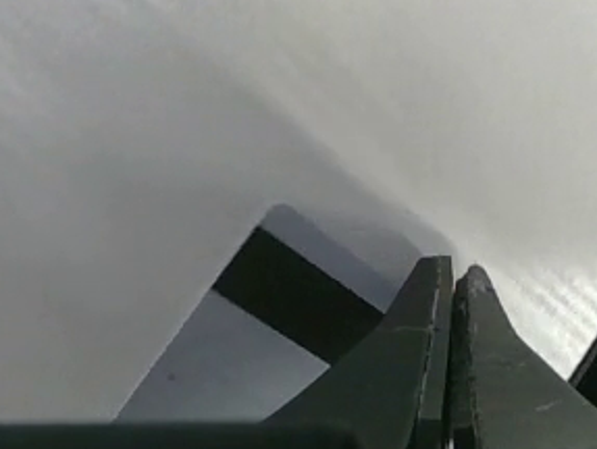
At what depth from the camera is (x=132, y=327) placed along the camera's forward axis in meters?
0.131

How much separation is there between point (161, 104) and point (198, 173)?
0.012 metres

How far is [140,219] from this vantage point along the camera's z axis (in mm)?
128

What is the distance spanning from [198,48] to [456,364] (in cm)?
6.2

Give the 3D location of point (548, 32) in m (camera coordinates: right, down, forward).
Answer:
(0.047, -0.037, 0.148)

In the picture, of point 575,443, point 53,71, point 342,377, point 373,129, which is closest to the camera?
point 575,443

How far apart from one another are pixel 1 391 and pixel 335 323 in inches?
2.06

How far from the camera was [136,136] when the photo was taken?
12.5 cm

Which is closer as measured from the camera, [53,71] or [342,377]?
[342,377]

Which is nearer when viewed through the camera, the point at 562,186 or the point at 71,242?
the point at 71,242

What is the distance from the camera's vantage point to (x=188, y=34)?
124 mm

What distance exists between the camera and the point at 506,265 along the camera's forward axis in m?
0.156

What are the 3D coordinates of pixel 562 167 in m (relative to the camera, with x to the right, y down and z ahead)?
(0.052, -0.011, 0.156)

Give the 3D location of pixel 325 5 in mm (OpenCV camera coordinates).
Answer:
(4, -35, 131)

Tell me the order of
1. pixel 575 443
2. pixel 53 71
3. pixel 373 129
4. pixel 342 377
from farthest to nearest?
pixel 373 129, pixel 53 71, pixel 342 377, pixel 575 443

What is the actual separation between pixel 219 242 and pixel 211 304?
0.010m

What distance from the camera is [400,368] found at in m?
0.095

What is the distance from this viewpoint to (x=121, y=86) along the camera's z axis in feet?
0.402

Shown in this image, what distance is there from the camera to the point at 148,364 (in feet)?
0.438

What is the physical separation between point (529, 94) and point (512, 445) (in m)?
0.094

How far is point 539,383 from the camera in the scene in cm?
8.8

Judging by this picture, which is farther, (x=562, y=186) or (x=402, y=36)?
(x=562, y=186)

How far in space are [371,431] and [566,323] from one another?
0.101m
